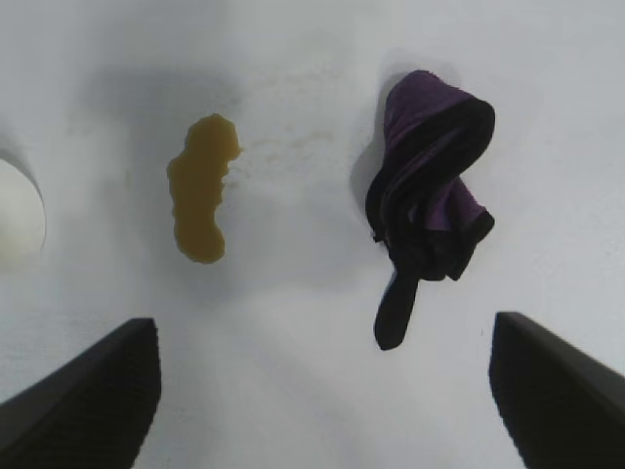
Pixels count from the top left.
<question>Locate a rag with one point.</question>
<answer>x=425, y=209</answer>
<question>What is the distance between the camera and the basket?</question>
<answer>I can't see the basket here.</answer>
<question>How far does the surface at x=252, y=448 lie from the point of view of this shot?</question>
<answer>29.5 centimetres</answer>
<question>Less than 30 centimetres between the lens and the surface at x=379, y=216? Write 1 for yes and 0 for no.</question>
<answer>1</answer>
